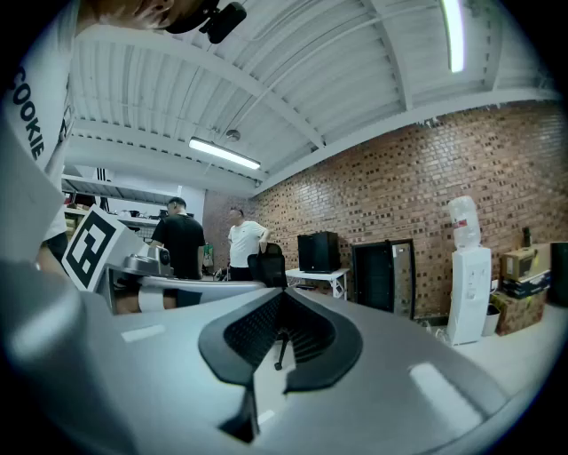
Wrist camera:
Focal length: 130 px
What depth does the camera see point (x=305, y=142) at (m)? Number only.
2.1

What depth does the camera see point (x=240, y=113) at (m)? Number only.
1.5

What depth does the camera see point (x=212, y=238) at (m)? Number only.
5.5

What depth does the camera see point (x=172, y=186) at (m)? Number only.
4.6

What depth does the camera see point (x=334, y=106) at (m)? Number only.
1.4

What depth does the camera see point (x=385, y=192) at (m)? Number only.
1.3

